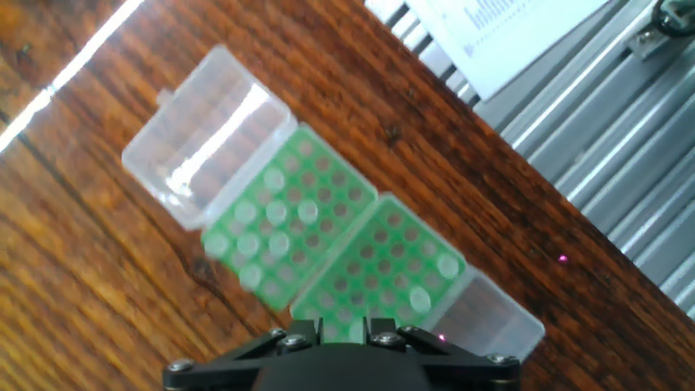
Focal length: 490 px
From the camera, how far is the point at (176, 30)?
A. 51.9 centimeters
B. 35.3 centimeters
A
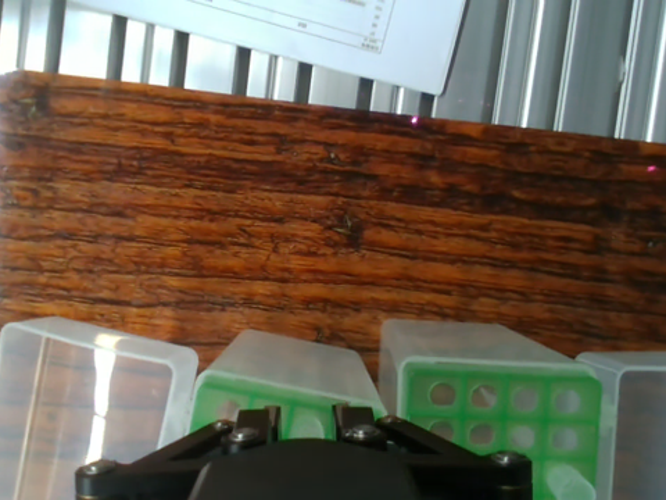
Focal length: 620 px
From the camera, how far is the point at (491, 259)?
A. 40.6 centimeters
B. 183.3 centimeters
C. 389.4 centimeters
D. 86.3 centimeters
A
